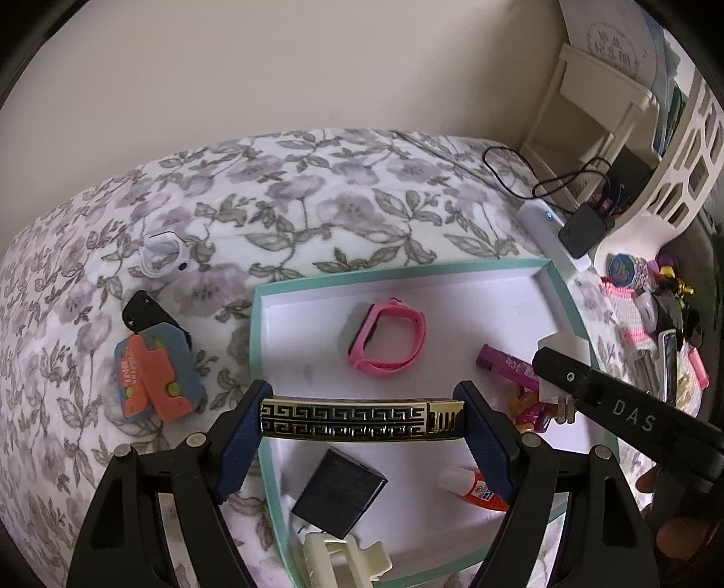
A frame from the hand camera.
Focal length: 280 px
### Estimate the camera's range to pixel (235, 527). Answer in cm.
14.2

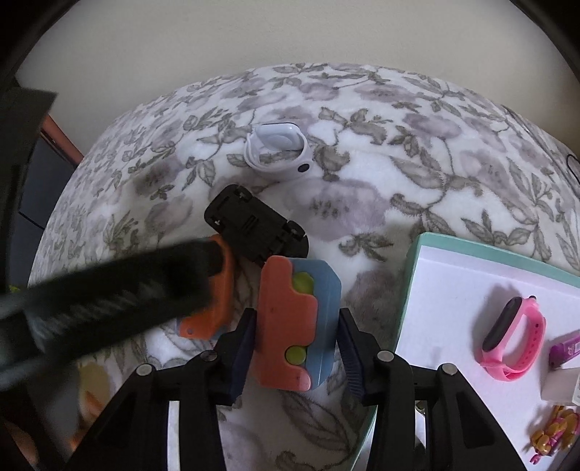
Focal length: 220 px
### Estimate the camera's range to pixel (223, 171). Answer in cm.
19.6

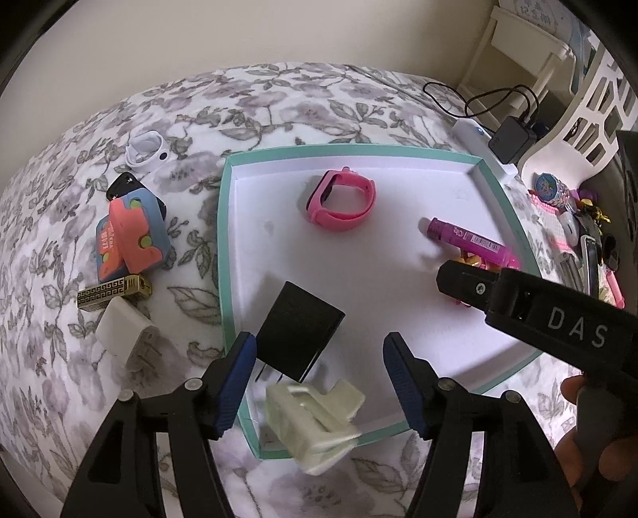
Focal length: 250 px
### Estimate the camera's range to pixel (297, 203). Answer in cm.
20.7

